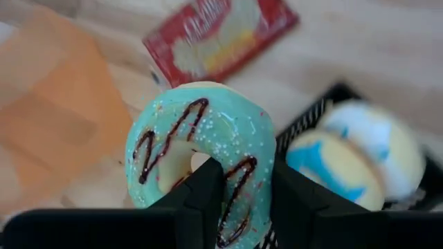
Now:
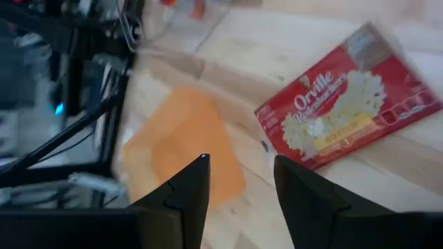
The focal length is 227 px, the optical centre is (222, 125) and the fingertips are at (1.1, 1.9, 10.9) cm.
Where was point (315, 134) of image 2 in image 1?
[205, 54]
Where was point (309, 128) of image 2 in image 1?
[200, 49]
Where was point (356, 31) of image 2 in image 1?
out of view
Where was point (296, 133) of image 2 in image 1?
[187, 56]
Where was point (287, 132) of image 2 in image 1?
[178, 56]
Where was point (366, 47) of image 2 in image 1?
out of view
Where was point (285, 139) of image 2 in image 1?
[176, 63]
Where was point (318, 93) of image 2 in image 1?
[207, 16]
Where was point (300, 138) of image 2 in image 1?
[191, 60]
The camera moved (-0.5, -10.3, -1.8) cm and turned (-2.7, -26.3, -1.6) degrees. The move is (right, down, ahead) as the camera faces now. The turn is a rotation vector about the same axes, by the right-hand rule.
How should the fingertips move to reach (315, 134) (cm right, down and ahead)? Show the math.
Match in image 1: (205, 54)
Lens distortion: small
Without the rotation = (205, 54) rotated by (2.7, 26.3, 1.6) degrees = (317, 37)
Shift in y = 37 - 134 = -97 px
Pixels from centre = 37 - 125 = -88 px
Depth = (focal length * move down - pixels from centre * move ahead) / shift = (227 * (-10.3) - (-88) * (-1.8)) / (-97) = (-2338.1 - 158.4) / (-97) = -2496.5 / (-97) = 25.7 cm
Right of the camera = (x - centre x) * depth / focal length = (315 - 222) * 25.7 / 227 = 10.5 cm
Down from the camera = (y - centre y) * depth / focal length = (134 - 125) * 25.7 / 227 = 1.0 cm
From the fingertips = (right, down, depth) - fingertips = (10.5, 1.0, 25.7) - (1.1, 1.9, 10.9) = (9.4, -0.9, 14.8) cm
Between the fingers? no
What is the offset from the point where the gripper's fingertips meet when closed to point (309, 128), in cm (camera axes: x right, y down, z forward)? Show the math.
Match in image 1: (200, 49)
Lens distortion: small
Without the rotation = (200, 49) rotated by (2.7, 26.3, 1.6) degrees = (311, 32)
Shift in y = 32 - 128 = -96 px
Pixels from centre = 32 - 125 = -93 px
Depth = (focal length * move down - pixels from centre * move ahead) / shift = (227 * (-10.3) - (-93) * (-1.8)) / (-96) = (-2338.1 - 167.4) / (-96) = -2505.5 / (-96) = 26.1 cm
Right of the camera = (x - centre x) * depth / focal length = (309 - 222) * 26.1 / 227 = 10.0 cm
Down from the camera = (y - centre y) * depth / focal length = (128 - 125) * 26.1 / 227 = 0.3 cm
From the fingertips = (right, down, depth) - fingertips = (10.0, 0.3, 26.1) - (1.1, 1.9, 10.9) = (8.9, -1.6, 15.2) cm
Between the fingers? no
